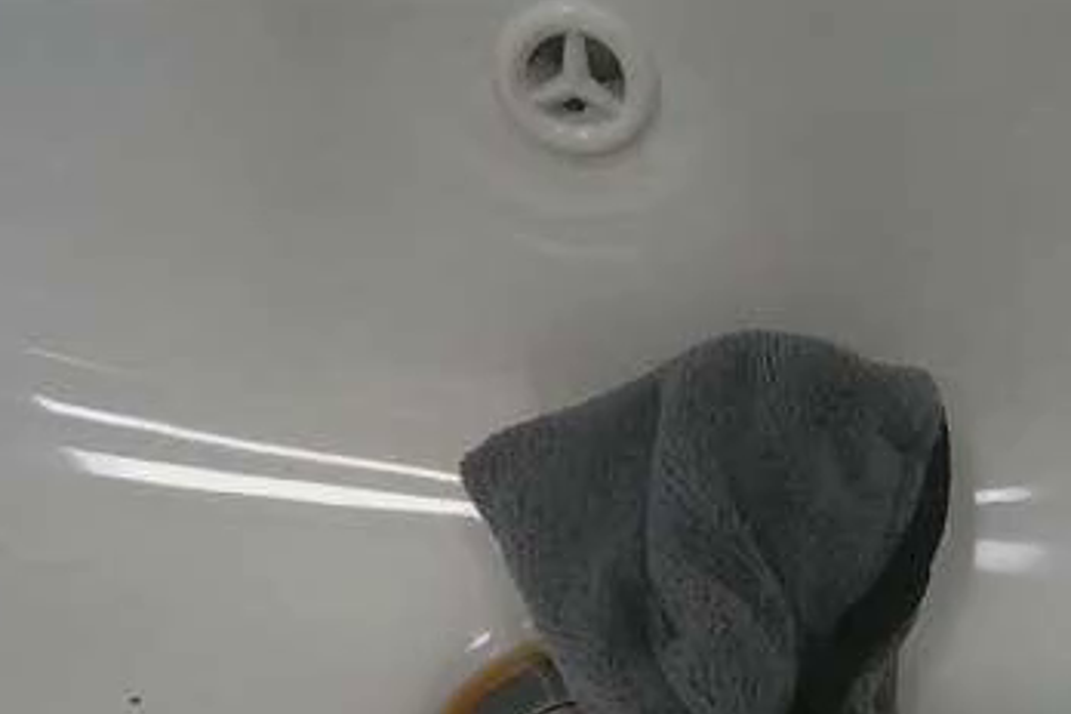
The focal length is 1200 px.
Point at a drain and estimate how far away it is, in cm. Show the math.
Location: (573, 78)
Opposite edges: (497, 76), (653, 76)
Apparent span = 653 - 497 = 156 px
Physical span ~ 2.9 cm
Depth = focal length * physical span / apparent span = 1200 * 2.9 / 156 = 22.3 cm
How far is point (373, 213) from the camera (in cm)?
23.8
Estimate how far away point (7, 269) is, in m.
0.258
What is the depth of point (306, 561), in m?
0.267
